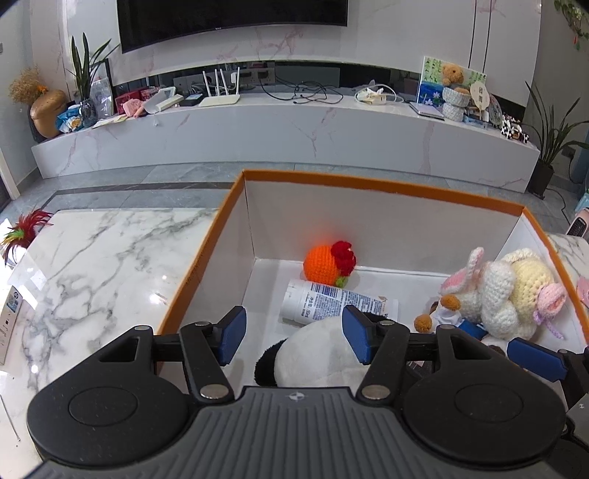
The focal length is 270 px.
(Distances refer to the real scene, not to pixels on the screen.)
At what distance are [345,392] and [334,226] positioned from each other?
21.3cm

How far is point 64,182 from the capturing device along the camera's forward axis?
1.377m

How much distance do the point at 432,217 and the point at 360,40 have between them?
1297 millimetres

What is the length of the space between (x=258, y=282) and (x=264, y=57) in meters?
1.340

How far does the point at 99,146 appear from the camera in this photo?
4.194ft

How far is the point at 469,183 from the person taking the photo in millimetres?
1254

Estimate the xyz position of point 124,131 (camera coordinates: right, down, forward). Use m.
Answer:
(-0.950, -0.638, 1.218)

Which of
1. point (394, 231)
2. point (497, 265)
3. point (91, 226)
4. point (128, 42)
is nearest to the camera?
point (497, 265)

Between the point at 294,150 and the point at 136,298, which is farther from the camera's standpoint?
the point at 294,150

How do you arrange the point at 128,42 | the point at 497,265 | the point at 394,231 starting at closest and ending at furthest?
the point at 497,265 → the point at 394,231 → the point at 128,42

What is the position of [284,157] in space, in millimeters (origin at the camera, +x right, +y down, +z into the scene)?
(-59, -436, 1308)

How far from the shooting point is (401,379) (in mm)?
66

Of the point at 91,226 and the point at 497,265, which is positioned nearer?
the point at 497,265

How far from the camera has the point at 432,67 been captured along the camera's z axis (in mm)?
1070

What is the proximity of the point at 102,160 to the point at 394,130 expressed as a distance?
168.7 centimetres

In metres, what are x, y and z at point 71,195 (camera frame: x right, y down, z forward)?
(-1.366, -0.309, 1.244)

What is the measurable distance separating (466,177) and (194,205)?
54.06 inches

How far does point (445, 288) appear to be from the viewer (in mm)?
229

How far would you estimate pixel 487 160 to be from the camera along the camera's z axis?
3.790 ft

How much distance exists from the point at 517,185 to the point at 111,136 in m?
2.403

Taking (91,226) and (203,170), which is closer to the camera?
(91,226)

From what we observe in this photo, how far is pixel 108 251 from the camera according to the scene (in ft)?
1.074

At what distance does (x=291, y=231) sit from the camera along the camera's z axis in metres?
0.278
